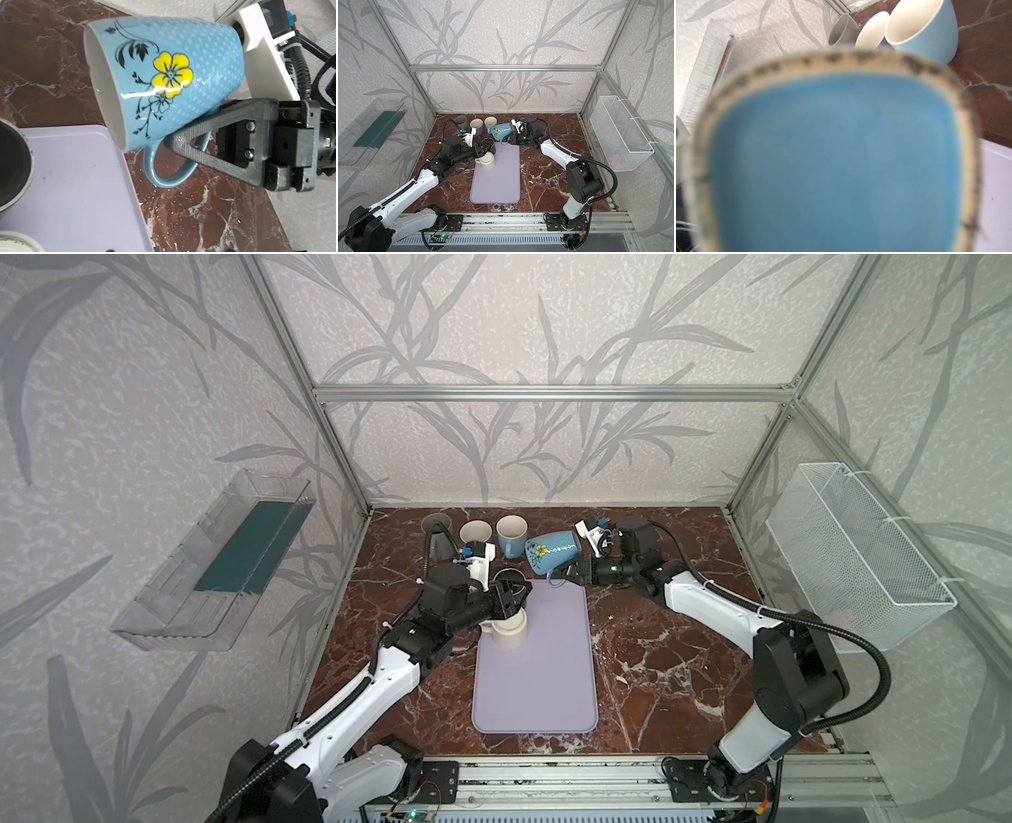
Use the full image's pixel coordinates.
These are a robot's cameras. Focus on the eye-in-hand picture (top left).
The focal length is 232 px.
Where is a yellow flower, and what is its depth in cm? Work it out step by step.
Position in the image: (170, 82)
Endpoints: (169, 98), (175, 54)
Size in the image = sqrt((175 - 169)^2 + (98 - 54)^2) = 44 px
Actual size: about 2.5 cm
Distance from the camera = focal length * actual size / size in the image = 232 * 2.5 / 44 = 13.2 cm
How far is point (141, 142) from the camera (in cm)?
14.6
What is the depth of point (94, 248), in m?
0.295
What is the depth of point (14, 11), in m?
0.360
